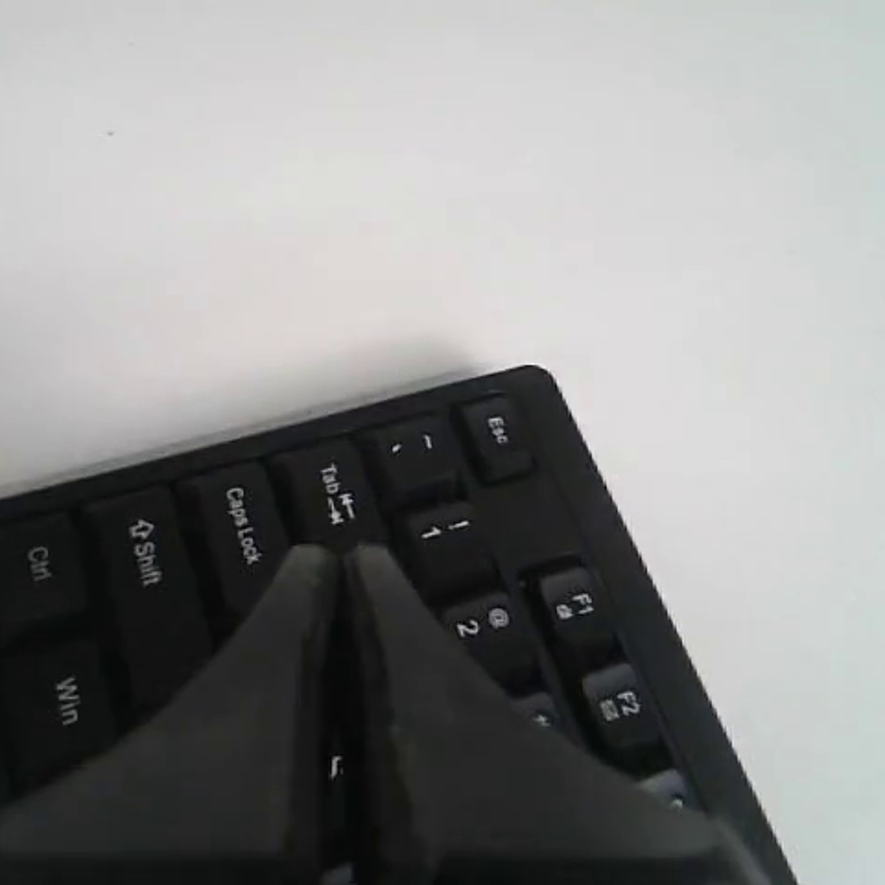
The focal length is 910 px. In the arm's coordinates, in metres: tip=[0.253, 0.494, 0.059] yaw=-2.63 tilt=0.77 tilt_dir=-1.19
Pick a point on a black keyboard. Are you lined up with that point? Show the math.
Black keyboard: pixel (63, 607)
Spot straight below the gripper: (282, 704)
Error right in the image ≈ -0.042 m
Error up in the image ≈ 0.015 m
Image right, in the arm's axes = (cos(yaw), sin(yaw)) = (cos(-2.63), sin(-2.63)) = (-0.872, -0.490)
Image up, in the arm's axes = (-sin(yaw), cos(yaw)) = (0.490, -0.872)
Move = error right × image right + error up × image up = -0.042 × (-0.872, -0.490) + 0.015 × (0.490, -0.872) = (0.044, 0.008) m
New position = tip + move = (0.253, 0.494) + (0.044, 0.008) = (0.297, 0.502) m
Distance to move = √(0.044² + 0.008²) = 0.045 m
Lined up (within 0.02 m)? 0.045 ≥ 0.02, so no
